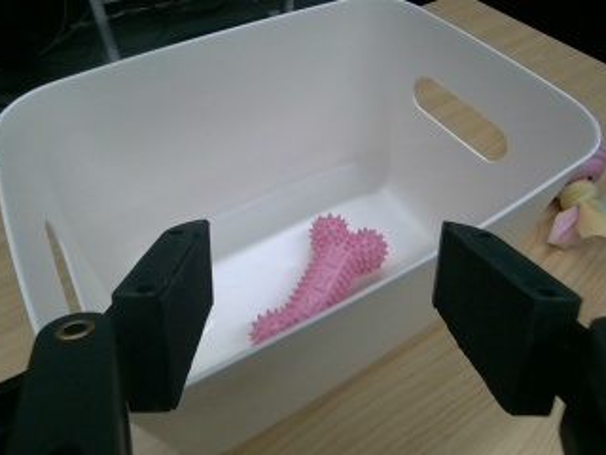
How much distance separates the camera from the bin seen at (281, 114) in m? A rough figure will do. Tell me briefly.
Estimated at 0.31 m.
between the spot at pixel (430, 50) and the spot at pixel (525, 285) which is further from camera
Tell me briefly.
That would be the spot at pixel (430, 50).
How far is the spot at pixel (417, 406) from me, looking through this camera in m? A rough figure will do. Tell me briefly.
That's 0.26 m.
